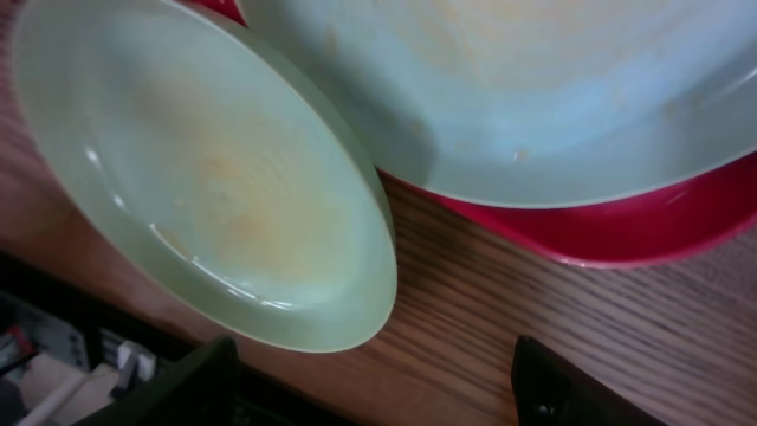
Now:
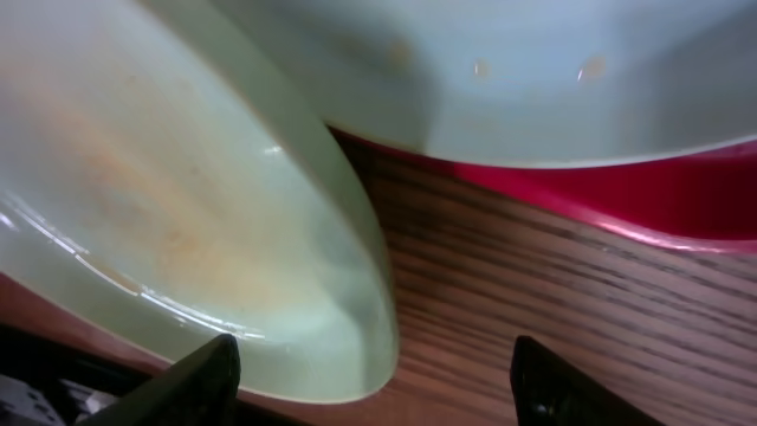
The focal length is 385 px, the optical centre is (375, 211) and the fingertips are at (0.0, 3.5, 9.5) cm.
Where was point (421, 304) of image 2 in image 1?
[406, 290]
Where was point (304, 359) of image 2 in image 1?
[315, 320]
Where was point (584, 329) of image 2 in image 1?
[517, 320]
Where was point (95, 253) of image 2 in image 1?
[165, 225]
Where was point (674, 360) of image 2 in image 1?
[572, 348]
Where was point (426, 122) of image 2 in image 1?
[428, 170]
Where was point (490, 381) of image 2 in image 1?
[448, 357]
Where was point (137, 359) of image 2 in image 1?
[164, 317]
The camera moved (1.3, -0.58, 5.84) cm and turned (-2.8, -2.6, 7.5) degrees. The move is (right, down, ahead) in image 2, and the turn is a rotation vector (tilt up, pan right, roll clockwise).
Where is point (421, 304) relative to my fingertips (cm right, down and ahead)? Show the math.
Same point in image 1: (406, 290)
Lens distortion: small
Corrected for the turn = (406, 290) rotated by (2.8, 2.6, -7.5) degrees = (432, 265)
Disparity in y = 265 - 304 = -39 px
Pixels from centre = 265 - 211 = 54 px
Depth = (focal length * move down - pixels from centre * move ahead) / disparity = (385 * (-0.58) - 54 * 5.84) / (-39) = (-223.3 - 315.36) / (-39) = -538.66 / (-39) = 13.8 cm
Right of the camera = (x - centre x) * depth / focal length = (421 - 375) * 13.8 / 385 = 1.6 cm
Down from the camera = (y - centre y) * depth / focal length = (304 - 211) * 13.8 / 385 = 3.3 cm
Offset = (right, down, depth) - fingertips = (1.6, 3.3, 13.8) - (0.0, 3.5, 9.5) = (1.6, -0.2, 4.3) cm
Between the fingers? no
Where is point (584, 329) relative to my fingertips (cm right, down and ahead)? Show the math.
Same point in image 1: (517, 320)
Lens distortion: small
Corrected for the turn = (517, 320) rotated by (2.8, 2.6, -7.5) degrees = (547, 281)
Disparity in y = 281 - 329 = -48 px
Pixels from centre = 281 - 211 = 70 px
Depth = (focal length * move down - pixels from centre * move ahead) / disparity = (385 * (-0.58) - 70 * 5.84) / (-48) = (-223.3 - 408.8) / (-48) = -632.1 / (-48) = 13.2 cm
Right of the camera = (x - centre x) * depth / focal length = (584 - 375) * 13.2 / 385 = 7.2 cm
Down from the camera = (y - centre y) * depth / focal length = (329 - 211) * 13.2 / 385 = 4.0 cm
Offset = (right, down, depth) - fingertips = (7.2, 4.0, 13.2) - (0.0, 3.5, 9.5) = (7.2, 0.5, 3.7) cm
Between the fingers? no
